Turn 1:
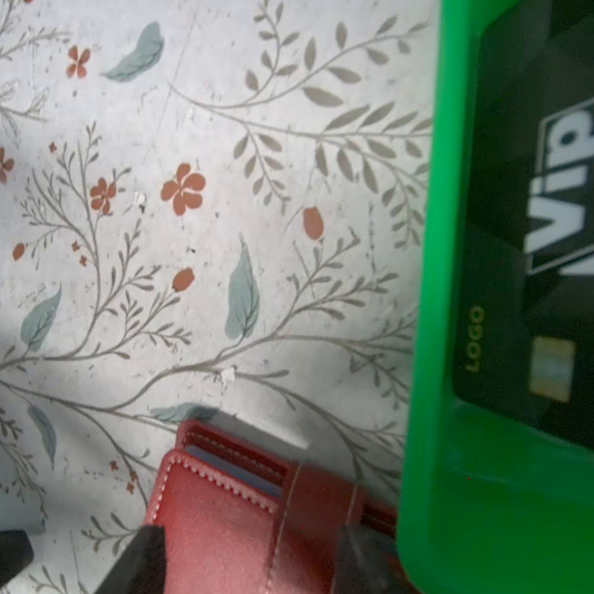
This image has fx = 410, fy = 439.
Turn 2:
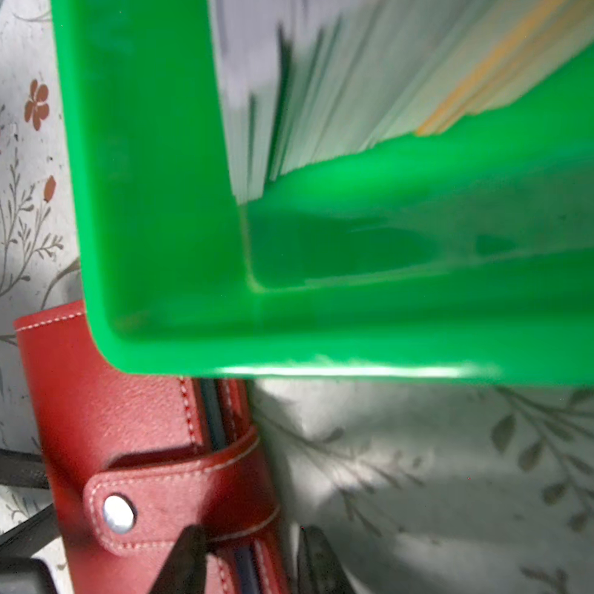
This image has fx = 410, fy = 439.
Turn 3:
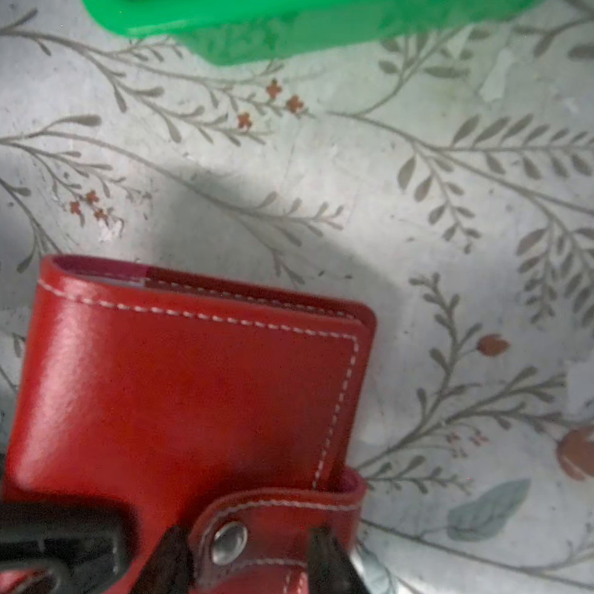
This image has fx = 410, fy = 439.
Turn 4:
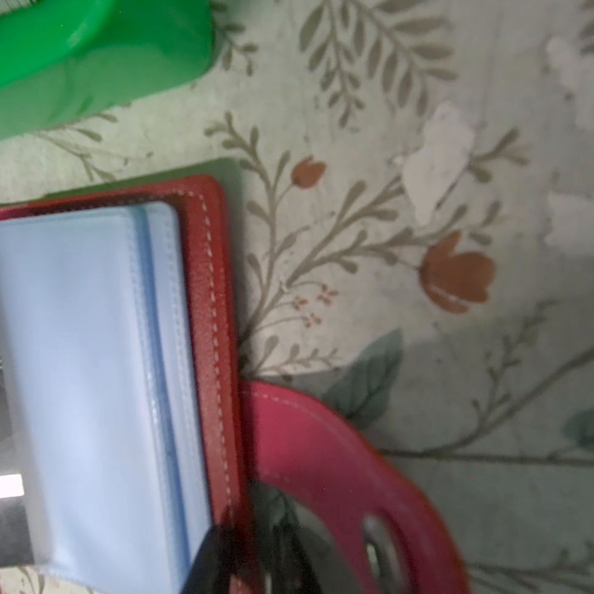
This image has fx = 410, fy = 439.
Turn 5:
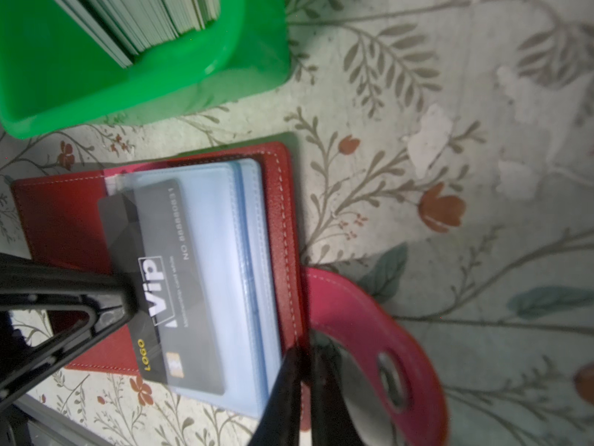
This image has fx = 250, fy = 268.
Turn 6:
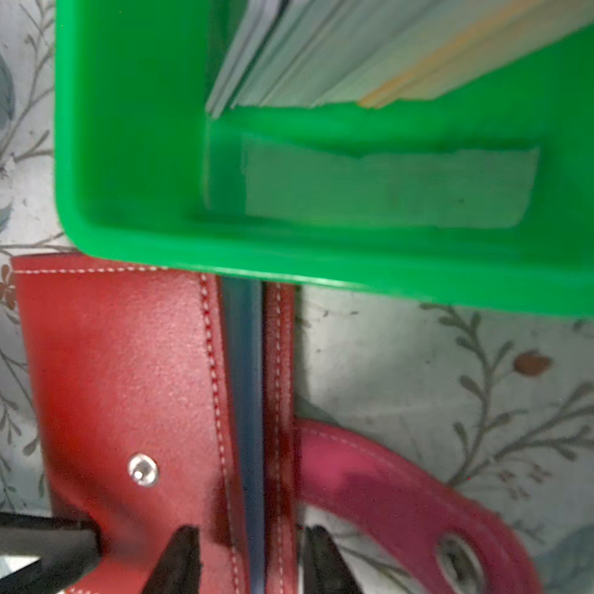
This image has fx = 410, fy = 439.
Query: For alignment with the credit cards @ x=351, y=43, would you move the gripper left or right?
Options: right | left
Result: right
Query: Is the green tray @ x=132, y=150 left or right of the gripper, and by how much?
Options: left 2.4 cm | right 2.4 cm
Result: left 2.4 cm
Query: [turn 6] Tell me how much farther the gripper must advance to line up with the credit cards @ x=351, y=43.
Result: 0.9 cm
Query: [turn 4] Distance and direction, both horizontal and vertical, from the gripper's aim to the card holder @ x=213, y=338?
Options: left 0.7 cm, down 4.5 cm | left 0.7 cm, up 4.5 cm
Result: left 0.7 cm, up 4.5 cm
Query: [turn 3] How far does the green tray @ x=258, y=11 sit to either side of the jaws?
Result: right 0.2 cm
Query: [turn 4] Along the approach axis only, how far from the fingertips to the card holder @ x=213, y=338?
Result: 1.3 cm
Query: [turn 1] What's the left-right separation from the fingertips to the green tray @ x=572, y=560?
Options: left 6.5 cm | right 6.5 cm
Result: right 6.5 cm
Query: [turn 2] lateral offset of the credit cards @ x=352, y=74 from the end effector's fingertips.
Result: right 1.3 cm
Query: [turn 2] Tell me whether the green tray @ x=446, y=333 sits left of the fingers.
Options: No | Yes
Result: No
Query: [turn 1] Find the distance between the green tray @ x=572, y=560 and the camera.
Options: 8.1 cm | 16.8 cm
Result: 8.1 cm
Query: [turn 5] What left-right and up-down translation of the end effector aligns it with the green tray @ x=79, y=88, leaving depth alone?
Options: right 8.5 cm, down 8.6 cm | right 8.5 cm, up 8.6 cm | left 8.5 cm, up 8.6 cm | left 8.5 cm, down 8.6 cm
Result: left 8.5 cm, up 8.6 cm
